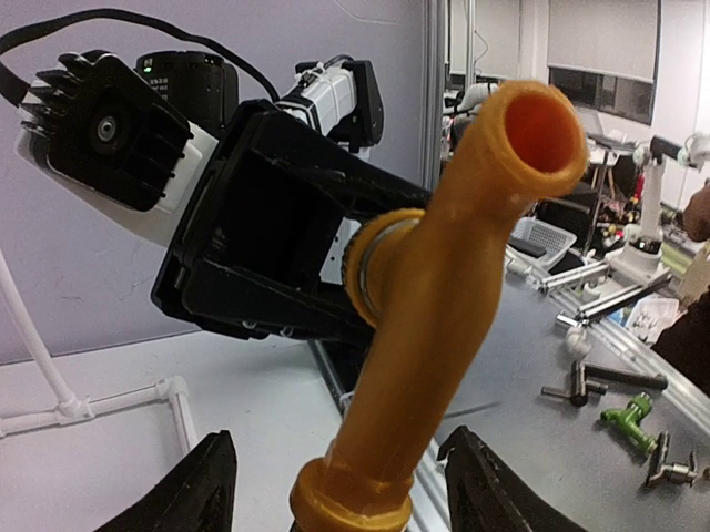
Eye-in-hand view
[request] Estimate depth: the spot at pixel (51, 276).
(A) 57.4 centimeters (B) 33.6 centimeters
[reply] A
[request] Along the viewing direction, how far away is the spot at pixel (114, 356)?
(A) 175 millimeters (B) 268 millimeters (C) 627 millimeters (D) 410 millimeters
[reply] C
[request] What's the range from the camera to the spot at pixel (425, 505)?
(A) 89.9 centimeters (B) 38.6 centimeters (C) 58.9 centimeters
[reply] B
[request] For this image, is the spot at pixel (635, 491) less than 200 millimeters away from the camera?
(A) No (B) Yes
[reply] A
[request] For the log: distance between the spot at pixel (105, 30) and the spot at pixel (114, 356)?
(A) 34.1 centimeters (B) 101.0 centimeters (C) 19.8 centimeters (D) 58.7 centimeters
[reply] D
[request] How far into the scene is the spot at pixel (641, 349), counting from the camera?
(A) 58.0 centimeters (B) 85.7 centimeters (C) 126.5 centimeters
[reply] A
